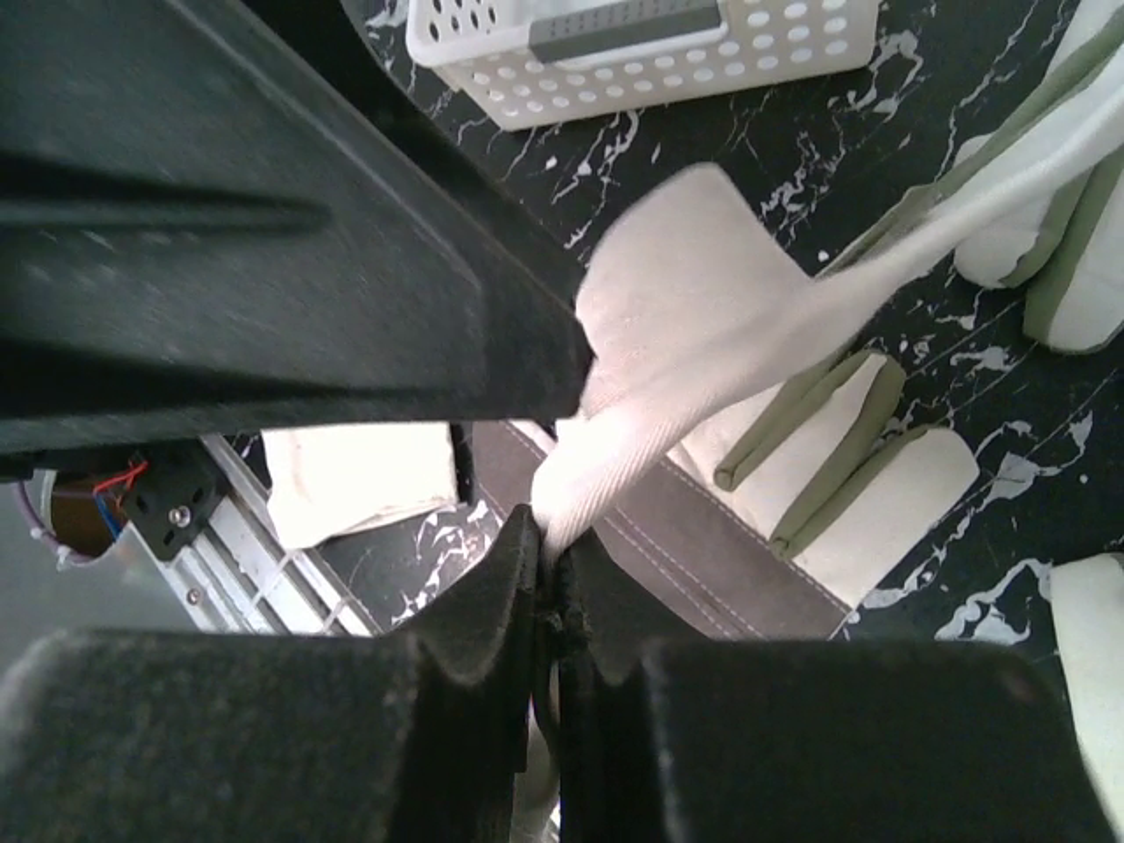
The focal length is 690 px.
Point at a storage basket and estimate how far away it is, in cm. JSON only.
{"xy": [540, 62], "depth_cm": 30.2}
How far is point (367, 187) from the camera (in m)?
0.074
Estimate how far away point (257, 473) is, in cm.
42.9
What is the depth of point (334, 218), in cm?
7.5
